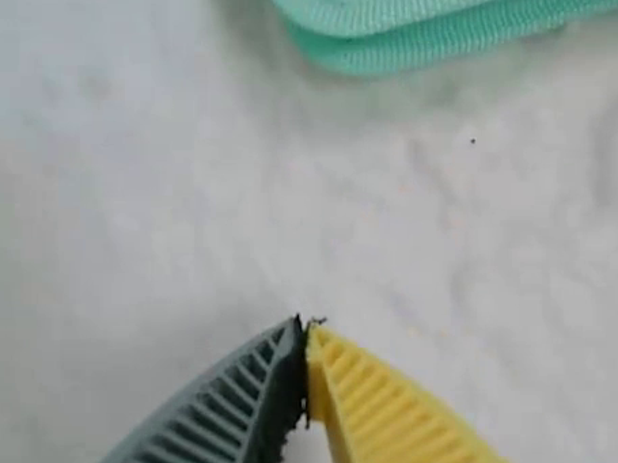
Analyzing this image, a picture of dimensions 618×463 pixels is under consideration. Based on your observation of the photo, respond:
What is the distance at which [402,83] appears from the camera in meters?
0.158

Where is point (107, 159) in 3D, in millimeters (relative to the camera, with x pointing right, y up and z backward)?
(-55, 20, -173)

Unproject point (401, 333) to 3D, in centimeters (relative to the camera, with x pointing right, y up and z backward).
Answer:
(2.2, -2.5, -14.7)

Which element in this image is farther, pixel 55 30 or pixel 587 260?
pixel 55 30

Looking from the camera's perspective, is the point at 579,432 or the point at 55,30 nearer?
the point at 579,432

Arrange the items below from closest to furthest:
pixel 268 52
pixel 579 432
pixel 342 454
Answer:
pixel 342 454
pixel 579 432
pixel 268 52

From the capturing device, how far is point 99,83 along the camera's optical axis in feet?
0.582

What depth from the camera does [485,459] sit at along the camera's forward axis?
0.294 feet

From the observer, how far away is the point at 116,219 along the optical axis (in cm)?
16.5

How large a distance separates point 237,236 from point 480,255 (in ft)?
0.199

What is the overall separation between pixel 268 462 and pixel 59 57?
0.136 metres

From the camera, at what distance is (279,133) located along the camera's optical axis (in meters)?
0.163

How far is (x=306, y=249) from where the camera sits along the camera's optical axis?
0.512 feet

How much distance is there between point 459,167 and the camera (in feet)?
0.497

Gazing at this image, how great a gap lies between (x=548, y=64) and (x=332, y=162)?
5.9cm

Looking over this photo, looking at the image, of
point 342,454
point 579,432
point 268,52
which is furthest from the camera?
point 268,52

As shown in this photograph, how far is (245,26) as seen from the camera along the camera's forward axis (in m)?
0.171

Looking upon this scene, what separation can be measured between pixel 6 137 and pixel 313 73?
0.294 feet

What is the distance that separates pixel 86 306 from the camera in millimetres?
163

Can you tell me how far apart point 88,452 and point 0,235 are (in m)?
0.064

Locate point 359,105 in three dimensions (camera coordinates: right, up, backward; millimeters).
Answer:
(13, 33, -160)

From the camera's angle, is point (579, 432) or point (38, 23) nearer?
point (579, 432)

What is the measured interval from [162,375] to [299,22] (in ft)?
0.316
